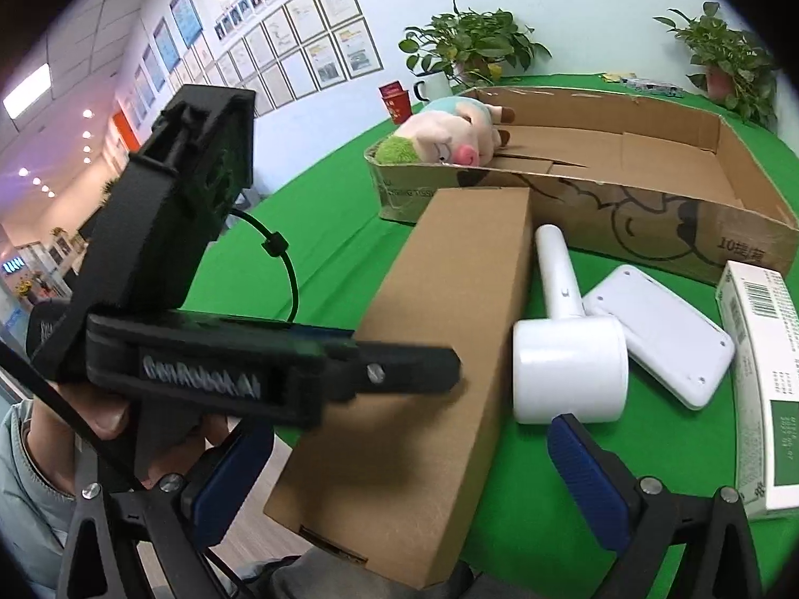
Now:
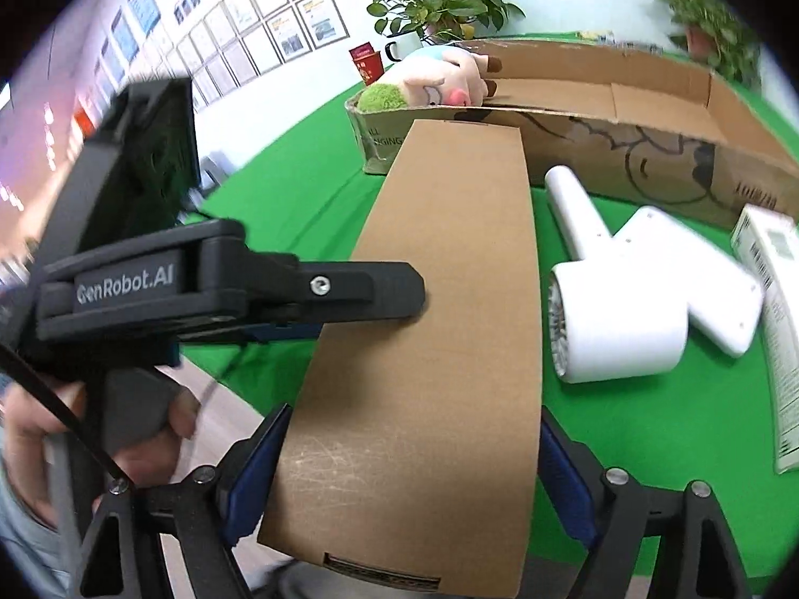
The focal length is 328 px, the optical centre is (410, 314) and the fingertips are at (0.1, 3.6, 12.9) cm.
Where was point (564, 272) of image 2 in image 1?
[524, 329]
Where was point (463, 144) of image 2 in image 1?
[470, 209]
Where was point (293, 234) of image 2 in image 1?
[314, 267]
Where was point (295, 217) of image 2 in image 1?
[319, 249]
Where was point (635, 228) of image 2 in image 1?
[610, 286]
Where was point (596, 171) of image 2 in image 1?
[585, 228]
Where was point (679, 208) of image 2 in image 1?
[664, 263]
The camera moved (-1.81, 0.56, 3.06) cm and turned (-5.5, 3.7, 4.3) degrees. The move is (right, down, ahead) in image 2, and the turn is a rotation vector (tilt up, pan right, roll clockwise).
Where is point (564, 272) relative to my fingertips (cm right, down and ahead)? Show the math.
Same point in image 1: (524, 329)
Lens distortion: too large to triangulate
Estimated depth ≈ 11.6 cm
Right of the camera ≈ 6.0 cm
Down from the camera ≈ -1.6 cm
Offset = (right, down, depth) - fingertips = (6.0, -1.6, 11.6) - (0.1, 3.6, 12.9) = (5.9, -5.2, -1.3) cm
Between the fingers? no
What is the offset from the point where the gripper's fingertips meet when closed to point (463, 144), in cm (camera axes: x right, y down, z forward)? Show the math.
Same point in image 1: (470, 209)
Lens distortion: too large to triangulate
Estimated depth ≈ 18.1 cm
Right of the camera ≈ 3.3 cm
Down from the camera ≈ -10.5 cm
Offset = (right, down, depth) - fingertips = (3.3, -10.5, 18.1) - (0.1, 3.6, 12.9) = (3.2, -14.1, 5.2) cm
Between the fingers? no
